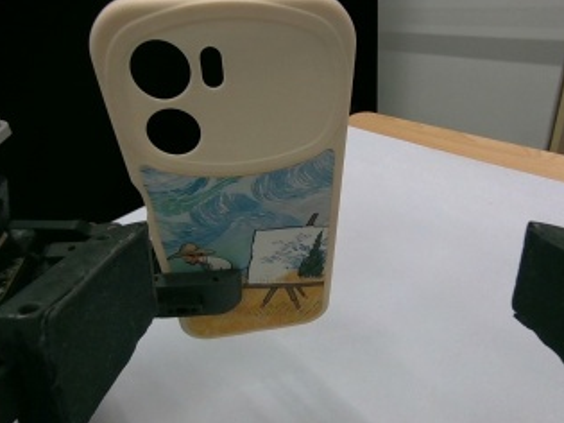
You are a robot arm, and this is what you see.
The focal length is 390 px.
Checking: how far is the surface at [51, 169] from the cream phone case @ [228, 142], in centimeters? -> 111.8
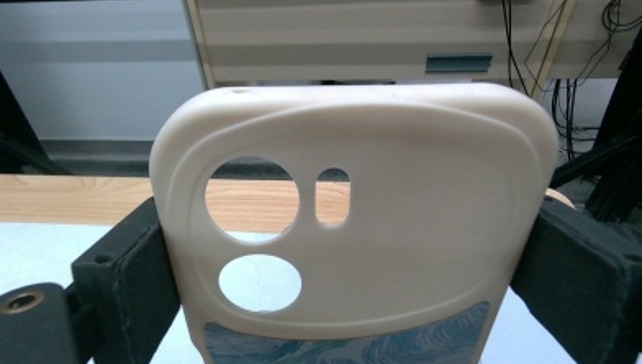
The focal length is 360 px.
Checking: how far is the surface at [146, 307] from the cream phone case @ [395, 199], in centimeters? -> 5.2
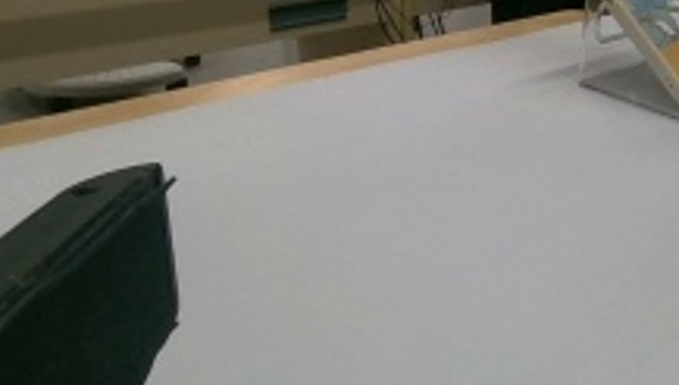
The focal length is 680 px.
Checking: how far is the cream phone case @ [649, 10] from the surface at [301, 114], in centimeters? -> 25.0
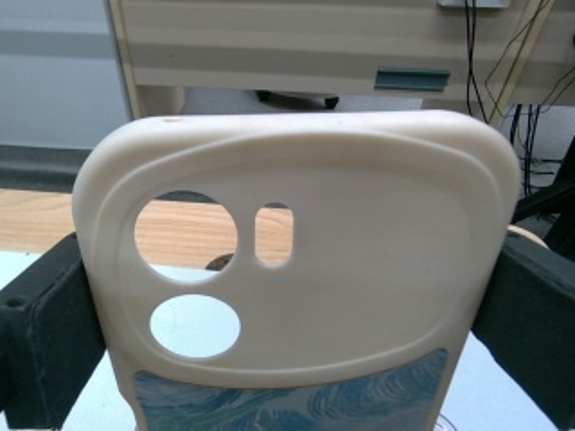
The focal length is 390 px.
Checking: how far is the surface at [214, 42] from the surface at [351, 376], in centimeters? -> 124.9
